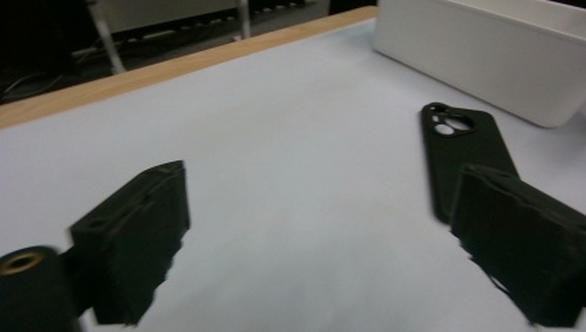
Q: Tell me the distance between the camera and the point at (235, 155). [m]
A: 0.290
Q: Where along the depth axis is the black case located at (462, 145), counting from the camera? [m]
A: 0.291
Q: Tell me: the point at (2, 165) or the point at (552, 223), which is nearer the camera?
A: point at (552, 223)
Q: What's the z-distance of the point at (467, 244) from the camera? [m]
A: 0.086
